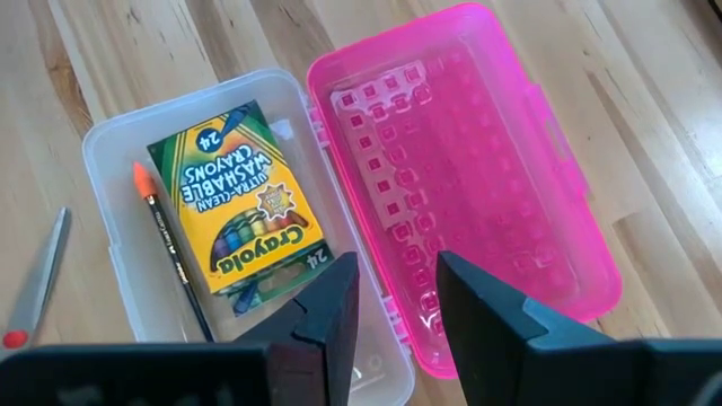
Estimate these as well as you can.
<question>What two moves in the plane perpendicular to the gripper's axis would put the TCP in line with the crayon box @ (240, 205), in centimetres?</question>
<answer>8.5 centimetres to the left, 2.0 centimetres down</answer>
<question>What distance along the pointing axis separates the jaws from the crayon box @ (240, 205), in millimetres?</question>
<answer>105 millimetres</answer>
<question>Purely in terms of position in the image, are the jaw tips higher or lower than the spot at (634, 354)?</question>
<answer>higher</answer>
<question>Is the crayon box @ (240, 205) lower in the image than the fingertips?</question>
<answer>no</answer>
